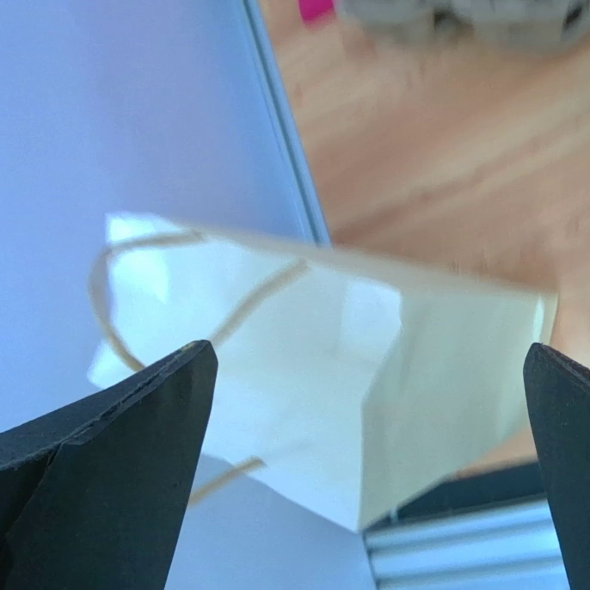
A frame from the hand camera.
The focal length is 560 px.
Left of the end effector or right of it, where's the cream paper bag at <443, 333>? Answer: right
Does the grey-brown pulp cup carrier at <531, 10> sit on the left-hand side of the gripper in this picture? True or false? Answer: false
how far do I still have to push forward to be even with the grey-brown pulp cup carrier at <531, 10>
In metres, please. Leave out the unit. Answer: 0.365
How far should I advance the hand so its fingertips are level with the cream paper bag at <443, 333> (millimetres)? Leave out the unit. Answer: 104
